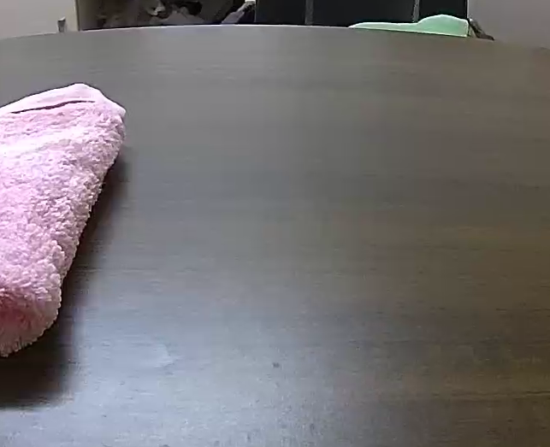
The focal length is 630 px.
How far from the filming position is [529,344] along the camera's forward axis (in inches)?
8.24

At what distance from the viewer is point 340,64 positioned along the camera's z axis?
1.627ft

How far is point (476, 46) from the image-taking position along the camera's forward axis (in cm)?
58.9

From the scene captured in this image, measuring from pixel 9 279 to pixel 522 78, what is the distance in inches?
18.19

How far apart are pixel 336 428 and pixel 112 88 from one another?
336 millimetres

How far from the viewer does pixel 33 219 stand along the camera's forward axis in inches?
8.25

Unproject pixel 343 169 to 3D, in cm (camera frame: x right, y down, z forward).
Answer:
(3.5, -2.8, 32.4)

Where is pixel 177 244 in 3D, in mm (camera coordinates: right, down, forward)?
(-40, 8, 258)

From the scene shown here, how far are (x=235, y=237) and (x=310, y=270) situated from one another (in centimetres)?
3.8

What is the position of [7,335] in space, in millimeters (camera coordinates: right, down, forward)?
(-82, 32, 181)

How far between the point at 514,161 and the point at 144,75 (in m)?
0.272

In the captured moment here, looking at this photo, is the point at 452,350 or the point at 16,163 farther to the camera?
the point at 16,163

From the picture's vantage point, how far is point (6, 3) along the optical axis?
1463mm

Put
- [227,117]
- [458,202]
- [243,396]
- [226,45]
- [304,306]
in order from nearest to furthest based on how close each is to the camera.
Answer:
1. [243,396]
2. [304,306]
3. [458,202]
4. [227,117]
5. [226,45]

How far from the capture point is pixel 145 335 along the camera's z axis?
208 mm

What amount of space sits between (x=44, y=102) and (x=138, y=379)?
0.170 m

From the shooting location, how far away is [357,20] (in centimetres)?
134.2

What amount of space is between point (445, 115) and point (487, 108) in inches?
1.74

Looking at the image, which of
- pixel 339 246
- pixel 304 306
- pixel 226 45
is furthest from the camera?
pixel 226 45

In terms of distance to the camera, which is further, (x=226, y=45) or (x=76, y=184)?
(x=226, y=45)

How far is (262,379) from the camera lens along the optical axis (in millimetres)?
192

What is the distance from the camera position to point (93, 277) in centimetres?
23.7

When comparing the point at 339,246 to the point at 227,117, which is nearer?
the point at 339,246
